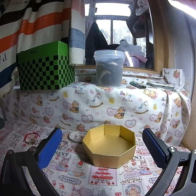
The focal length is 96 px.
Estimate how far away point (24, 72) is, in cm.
21.9
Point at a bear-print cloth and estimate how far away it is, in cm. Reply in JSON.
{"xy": [102, 101], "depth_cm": 26.2}
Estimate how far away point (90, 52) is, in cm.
48.3
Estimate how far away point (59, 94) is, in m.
0.259
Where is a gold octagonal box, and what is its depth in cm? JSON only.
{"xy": [110, 145], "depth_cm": 23.2}
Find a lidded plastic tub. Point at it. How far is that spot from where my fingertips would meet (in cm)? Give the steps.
Where the fingertips would meet: pixel (103, 127), depth ≈ 12.9 cm
Lidded plastic tub: pixel (109, 67), depth ≈ 24.9 cm
Forward = object depth − fingertip depth = 24.9 − 12.9 = 12.0 cm
Right of the fingertips ≈ 1.8 cm
Down from the fingertips ≈ -12.5 cm
Total distance = √(forward² + right² + down²) = √(12.0² + 1.8² + (-12.5)²) = 17.4 cm
